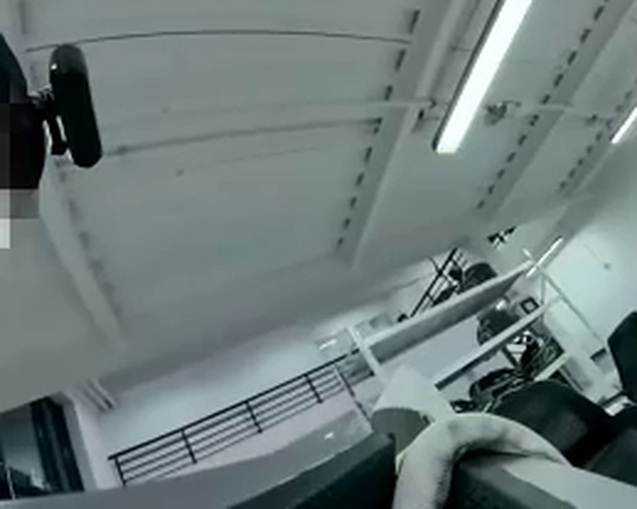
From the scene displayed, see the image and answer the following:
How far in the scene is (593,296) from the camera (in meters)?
4.38

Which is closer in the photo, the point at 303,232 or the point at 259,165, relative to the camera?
the point at 259,165

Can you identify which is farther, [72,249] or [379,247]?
[379,247]

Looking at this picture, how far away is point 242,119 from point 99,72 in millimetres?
761

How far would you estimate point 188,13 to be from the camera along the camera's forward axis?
1480mm

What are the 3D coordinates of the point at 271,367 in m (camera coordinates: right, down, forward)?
(-1.161, 2.658, 8.793)

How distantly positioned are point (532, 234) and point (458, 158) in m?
2.38

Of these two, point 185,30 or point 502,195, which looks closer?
point 185,30

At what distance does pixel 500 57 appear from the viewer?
6.141 ft

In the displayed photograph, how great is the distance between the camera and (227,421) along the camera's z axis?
317.01 inches

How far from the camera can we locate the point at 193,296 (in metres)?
3.01

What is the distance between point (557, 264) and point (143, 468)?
8.92 m

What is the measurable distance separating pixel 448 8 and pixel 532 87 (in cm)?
173.7

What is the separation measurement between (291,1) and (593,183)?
4741mm

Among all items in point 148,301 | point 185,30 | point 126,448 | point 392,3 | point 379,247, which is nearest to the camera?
point 185,30

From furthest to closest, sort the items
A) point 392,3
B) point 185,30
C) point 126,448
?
point 126,448
point 392,3
point 185,30

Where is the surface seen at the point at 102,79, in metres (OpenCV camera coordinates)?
(-0.981, -0.751, 1.532)

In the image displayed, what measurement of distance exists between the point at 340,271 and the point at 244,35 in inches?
87.89

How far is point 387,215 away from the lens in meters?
3.44

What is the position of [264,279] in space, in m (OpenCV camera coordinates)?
(-0.474, 0.212, 3.303)

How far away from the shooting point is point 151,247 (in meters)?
2.42

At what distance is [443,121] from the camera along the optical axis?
2229 millimetres

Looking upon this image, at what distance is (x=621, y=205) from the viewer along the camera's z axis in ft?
13.43
